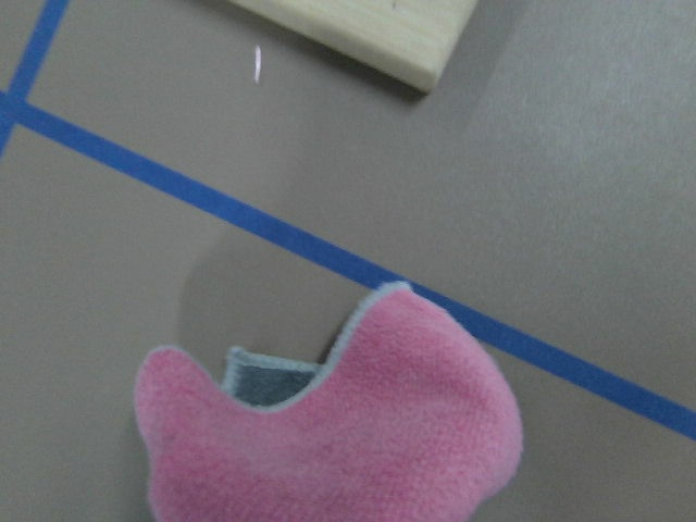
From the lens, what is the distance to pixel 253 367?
0.668ft

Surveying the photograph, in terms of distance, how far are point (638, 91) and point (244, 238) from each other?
16.9 cm

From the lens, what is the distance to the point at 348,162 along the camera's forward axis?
8.15 inches

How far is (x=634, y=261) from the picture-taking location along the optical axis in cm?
19.7

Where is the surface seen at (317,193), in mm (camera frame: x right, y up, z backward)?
(-13, 27, -207)

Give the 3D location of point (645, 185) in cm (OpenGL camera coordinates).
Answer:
(11.6, 2.9, -19.7)

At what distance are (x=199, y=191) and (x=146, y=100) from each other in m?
0.046

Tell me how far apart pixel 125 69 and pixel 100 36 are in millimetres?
19

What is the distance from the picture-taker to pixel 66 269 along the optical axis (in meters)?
0.215

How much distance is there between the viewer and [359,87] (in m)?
0.207

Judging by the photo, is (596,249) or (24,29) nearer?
(596,249)

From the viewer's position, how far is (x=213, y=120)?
0.212 m

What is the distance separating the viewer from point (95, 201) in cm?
21.5

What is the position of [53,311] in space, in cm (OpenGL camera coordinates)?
(-12.6, -2.2, -21.5)

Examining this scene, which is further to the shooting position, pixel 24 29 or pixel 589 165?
pixel 24 29

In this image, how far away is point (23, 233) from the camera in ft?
0.712

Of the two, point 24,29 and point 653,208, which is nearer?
point 653,208

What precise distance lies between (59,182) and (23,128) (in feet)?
0.097

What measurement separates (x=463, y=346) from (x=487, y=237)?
4.7 cm

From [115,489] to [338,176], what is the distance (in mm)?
160

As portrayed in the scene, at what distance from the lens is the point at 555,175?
0.200 meters
